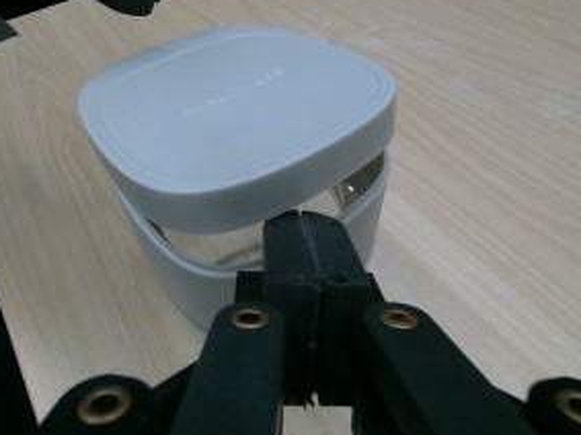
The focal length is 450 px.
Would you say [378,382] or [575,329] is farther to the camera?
[575,329]

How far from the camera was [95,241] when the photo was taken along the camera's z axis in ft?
0.776

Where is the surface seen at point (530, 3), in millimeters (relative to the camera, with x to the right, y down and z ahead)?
(201, -180, 388)

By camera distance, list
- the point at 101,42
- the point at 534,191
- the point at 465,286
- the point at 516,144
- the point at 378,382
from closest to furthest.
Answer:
1. the point at 378,382
2. the point at 465,286
3. the point at 534,191
4. the point at 516,144
5. the point at 101,42

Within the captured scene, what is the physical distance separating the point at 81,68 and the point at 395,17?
10.15 inches

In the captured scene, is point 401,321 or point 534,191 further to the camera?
point 534,191

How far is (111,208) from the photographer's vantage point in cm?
25.1

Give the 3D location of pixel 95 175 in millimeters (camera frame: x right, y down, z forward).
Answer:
(-120, -26, 267)

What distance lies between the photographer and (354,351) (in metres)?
0.075

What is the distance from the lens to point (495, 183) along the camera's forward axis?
10.29 inches

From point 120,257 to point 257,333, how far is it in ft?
0.608

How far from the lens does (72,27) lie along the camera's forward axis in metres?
0.377

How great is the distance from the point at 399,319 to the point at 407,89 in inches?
10.77

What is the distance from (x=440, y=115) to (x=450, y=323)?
0.148 metres

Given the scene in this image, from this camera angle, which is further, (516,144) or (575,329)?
(516,144)

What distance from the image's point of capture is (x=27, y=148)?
28.3 cm

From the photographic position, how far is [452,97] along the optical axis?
31.0cm

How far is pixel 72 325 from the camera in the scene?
206 mm

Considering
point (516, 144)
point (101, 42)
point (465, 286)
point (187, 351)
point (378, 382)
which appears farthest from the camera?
point (101, 42)

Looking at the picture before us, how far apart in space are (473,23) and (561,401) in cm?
37.6

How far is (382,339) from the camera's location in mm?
66

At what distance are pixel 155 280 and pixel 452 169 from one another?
180 millimetres

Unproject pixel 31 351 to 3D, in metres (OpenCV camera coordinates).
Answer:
(-0.120, 0.062, 0.198)
